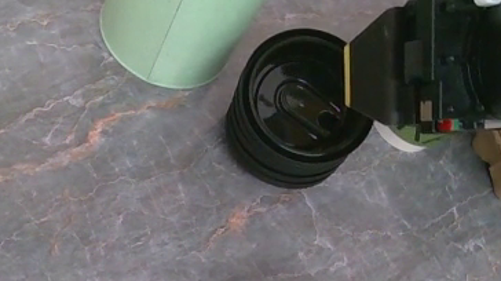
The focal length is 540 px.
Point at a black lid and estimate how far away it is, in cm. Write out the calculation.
Pixel: (292, 130)
Opposite edges: (269, 40), (316, 183)
Size in pixels = √((316 - 269)² + (183 - 40)²) = 151 px
Physical size ≈ 10.0 cm
Distance from the camera = focal length × physical size / size in pixels = 540 × 10.0 / 151 = 35.8 cm
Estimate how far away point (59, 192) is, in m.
0.341
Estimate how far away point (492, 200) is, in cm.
46.0
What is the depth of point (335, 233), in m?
0.394
